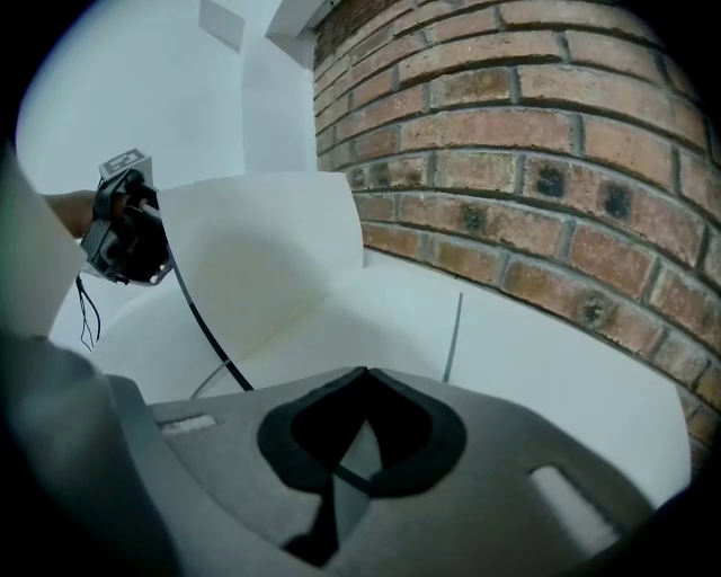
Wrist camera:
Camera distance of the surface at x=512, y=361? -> 11.3 centimeters
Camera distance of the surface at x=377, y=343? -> 14.6 centimeters
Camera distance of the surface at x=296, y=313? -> 18.5 centimeters
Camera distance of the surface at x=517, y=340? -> 13.0 centimeters
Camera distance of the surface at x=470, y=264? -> 21.8 centimeters
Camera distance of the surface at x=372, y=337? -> 15.3 centimeters
